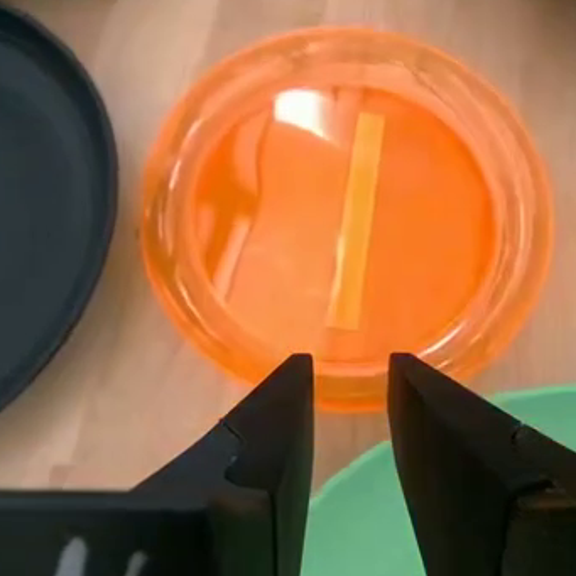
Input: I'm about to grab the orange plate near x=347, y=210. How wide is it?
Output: 15.8 cm.
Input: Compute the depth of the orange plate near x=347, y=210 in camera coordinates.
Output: 21.9 cm.
